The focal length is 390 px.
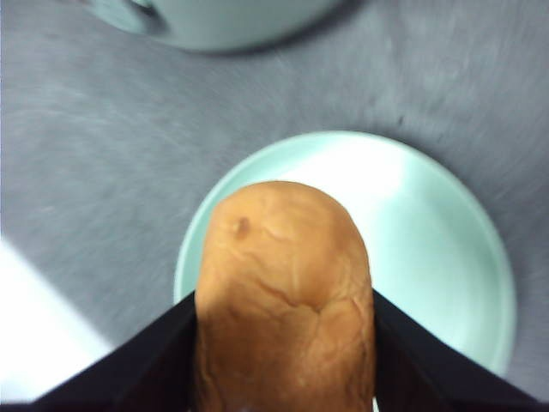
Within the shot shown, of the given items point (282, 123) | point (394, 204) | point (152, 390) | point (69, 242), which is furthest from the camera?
point (69, 242)

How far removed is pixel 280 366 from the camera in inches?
3.25

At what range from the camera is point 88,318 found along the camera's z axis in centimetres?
29.3

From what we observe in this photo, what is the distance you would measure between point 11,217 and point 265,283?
1.036 feet

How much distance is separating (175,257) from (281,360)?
217 millimetres

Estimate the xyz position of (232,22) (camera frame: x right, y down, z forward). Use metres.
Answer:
(-0.029, -0.109, 0.234)

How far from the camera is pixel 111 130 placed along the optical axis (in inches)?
12.15

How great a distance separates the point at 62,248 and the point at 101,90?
0.424ft

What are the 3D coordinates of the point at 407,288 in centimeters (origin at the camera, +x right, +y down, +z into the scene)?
(7.9, 5.3, 24.6)

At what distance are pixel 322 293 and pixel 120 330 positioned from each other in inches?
9.72

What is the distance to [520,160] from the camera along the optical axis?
0.815ft

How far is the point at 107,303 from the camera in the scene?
0.957 ft

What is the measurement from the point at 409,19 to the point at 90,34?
253 millimetres

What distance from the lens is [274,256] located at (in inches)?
3.57

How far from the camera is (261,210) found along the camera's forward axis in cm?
9.8

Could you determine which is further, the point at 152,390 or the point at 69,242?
the point at 69,242

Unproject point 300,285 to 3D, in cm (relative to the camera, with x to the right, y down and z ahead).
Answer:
(0.4, 1.8, 8.8)

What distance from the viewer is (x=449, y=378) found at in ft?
0.24

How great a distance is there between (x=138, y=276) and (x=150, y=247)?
0.02 m

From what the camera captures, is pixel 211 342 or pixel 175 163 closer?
pixel 211 342

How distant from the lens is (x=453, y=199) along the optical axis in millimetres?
232

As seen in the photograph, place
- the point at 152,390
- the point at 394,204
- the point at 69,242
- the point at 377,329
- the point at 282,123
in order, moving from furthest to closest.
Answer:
the point at 69,242, the point at 282,123, the point at 394,204, the point at 377,329, the point at 152,390

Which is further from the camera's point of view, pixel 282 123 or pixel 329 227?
pixel 282 123
